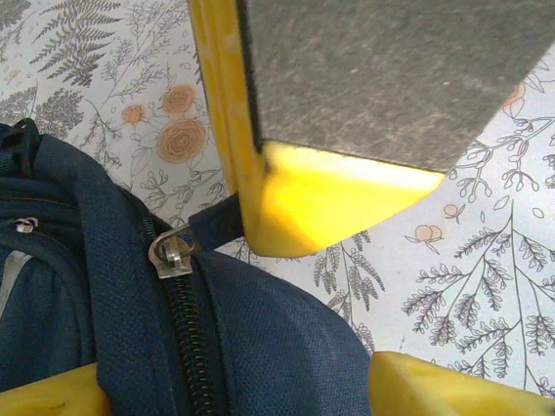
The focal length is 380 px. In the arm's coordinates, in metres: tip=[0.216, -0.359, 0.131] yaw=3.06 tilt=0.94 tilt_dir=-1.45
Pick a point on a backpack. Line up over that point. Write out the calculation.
Backpack: pixel (228, 368)
Going straight down, the gripper lands at: (255, 375)
Gap right in the image: about -0.006 m
Gap up in the image: about 0.002 m
Image right, in the arm's axes = (cos(yaw), sin(yaw)) = (cos(3.06), sin(3.06)) = (-0.997, 0.082)
Image up, in the arm's axes = (-sin(yaw), cos(yaw)) = (-0.082, -0.997)
Move = gap right * image right + gap up * image up = -0.006 * (-0.997, 0.082) + 0.002 * (-0.082, -0.997) = (0.006, -0.002) m
Goal = tip + move = (0.216, -0.359) + (0.006, -0.002) = (0.222, -0.361) m
Length of the move = sqrt(0.006^2 + (-0.002)^2) = 0.006 m
Lined up already (within 0.02 m)? 0.006 < 0.02, so yes
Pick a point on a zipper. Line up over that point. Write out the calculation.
Zipper: pixel (189, 332)
Going straight down, the gripper lands at: (255, 375)
Gap right in the image: about -0.014 m
Gap up in the image: about 0.010 m
Image right, in the arm's axes = (cos(yaw), sin(yaw)) = (cos(3.06), sin(3.06)) = (-0.997, 0.082)
Image up, in the arm's axes = (-sin(yaw), cos(yaw)) = (-0.082, -0.997)
Move = gap right * image right + gap up * image up = -0.014 * (-0.997, 0.082) + 0.010 * (-0.082, -0.997) = (0.013, -0.011) m
Goal = tip + move = (0.216, -0.359) + (0.013, -0.011) = (0.229, -0.370) m
Length of the move = sqrt(0.013^2 + (-0.011)^2) = 0.017 m
Lined up already (within 0.02 m)? 0.017 < 0.02, so yes
